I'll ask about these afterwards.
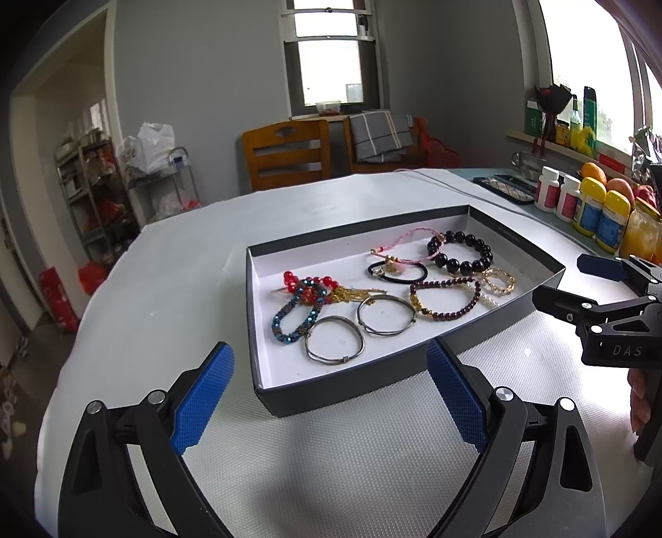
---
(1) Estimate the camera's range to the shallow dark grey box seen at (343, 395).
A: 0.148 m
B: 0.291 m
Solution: A
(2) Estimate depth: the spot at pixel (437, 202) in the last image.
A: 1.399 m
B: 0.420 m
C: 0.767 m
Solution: B
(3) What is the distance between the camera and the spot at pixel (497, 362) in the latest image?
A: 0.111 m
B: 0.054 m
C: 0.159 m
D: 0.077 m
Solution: C
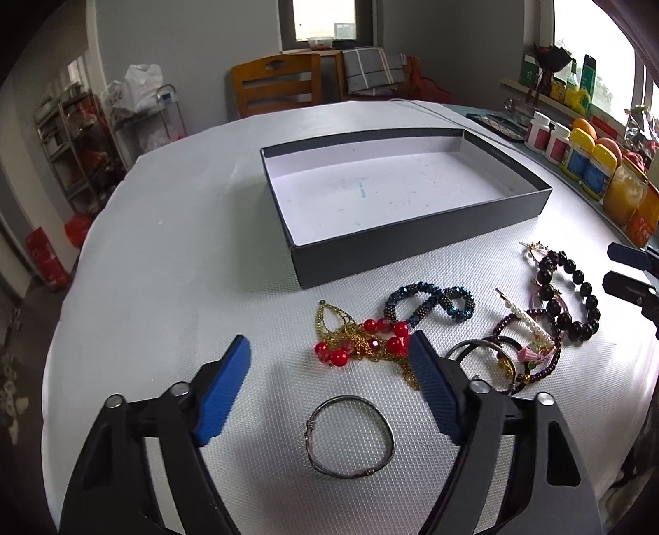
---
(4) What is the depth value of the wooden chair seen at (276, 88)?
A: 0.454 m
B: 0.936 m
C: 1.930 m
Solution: B
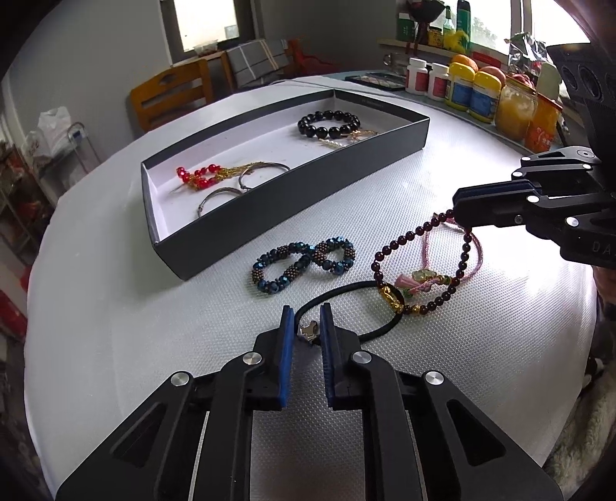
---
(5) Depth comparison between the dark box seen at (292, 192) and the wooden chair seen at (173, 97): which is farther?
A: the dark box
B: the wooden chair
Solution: B
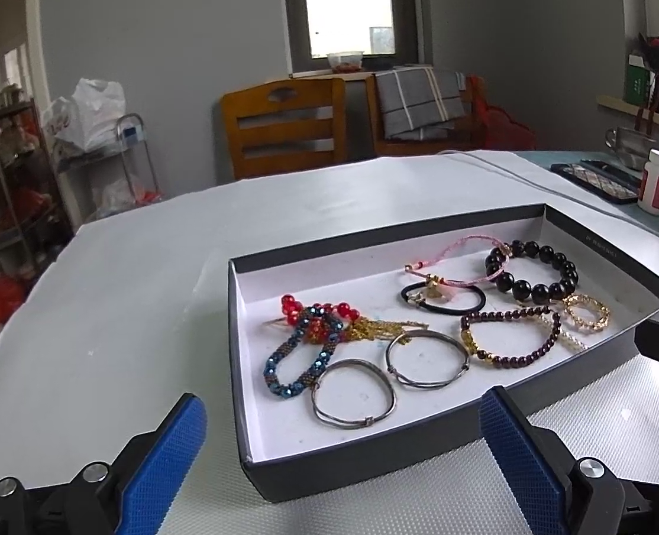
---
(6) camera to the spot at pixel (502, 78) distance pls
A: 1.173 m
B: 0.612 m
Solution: A
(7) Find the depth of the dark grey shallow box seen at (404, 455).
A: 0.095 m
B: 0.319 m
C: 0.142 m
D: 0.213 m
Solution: C
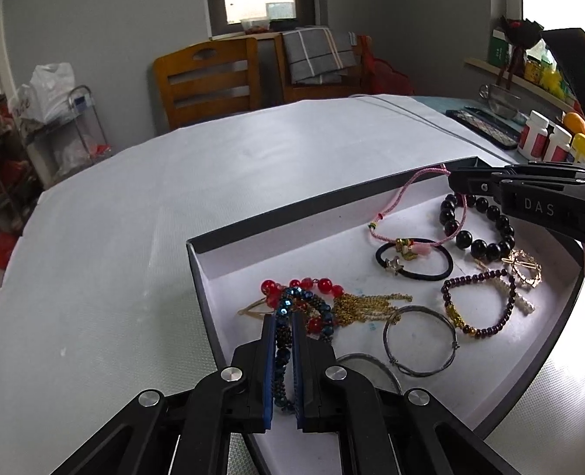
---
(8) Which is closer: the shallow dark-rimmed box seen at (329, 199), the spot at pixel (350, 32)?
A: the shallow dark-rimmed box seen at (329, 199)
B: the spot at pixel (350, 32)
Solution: A
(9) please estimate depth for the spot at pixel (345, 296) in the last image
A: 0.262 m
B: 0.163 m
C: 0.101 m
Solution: B
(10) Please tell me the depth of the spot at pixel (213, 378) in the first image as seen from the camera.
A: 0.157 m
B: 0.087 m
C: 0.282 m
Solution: B
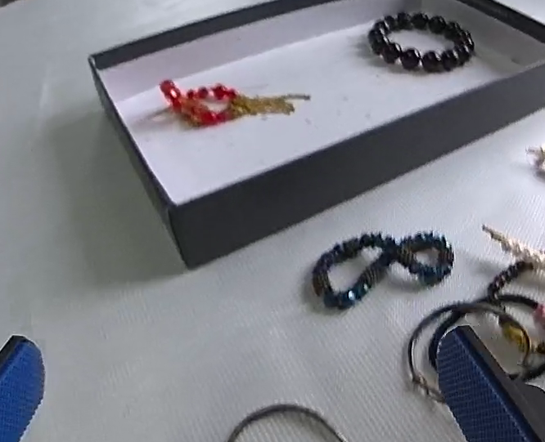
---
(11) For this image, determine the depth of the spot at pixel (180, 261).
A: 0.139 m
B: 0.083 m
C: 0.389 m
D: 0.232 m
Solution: D
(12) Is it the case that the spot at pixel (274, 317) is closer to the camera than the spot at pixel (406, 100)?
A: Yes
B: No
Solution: A
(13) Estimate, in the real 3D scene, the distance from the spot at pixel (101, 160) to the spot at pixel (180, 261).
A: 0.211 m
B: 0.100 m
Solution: B
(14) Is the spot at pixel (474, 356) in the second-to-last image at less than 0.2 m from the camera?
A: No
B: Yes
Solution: B
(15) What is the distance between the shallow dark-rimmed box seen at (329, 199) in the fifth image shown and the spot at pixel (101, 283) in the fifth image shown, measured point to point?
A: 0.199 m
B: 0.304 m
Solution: A
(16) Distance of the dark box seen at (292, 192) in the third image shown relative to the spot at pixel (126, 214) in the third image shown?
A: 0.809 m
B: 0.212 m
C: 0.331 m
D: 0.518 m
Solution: B
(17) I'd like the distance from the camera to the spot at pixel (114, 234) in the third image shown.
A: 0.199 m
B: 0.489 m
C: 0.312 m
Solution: A
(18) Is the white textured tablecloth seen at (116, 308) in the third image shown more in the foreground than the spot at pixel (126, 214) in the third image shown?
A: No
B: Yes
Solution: B
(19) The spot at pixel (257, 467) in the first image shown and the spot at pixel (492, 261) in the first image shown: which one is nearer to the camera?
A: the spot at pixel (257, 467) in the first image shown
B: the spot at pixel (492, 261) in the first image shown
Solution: A
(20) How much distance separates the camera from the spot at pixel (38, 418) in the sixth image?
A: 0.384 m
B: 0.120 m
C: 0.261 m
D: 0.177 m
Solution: D
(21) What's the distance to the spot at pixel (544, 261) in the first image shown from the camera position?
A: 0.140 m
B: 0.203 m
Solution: B
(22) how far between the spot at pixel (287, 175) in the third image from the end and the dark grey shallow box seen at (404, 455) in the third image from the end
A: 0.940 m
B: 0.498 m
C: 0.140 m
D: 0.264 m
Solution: B
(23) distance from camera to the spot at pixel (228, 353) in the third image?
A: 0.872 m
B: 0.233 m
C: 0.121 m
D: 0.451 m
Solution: C
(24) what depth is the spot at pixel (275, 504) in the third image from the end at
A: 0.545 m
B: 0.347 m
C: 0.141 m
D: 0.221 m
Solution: C
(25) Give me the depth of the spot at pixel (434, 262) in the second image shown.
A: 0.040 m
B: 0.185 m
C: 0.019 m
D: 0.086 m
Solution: B
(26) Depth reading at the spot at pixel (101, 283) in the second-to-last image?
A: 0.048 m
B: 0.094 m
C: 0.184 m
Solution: C
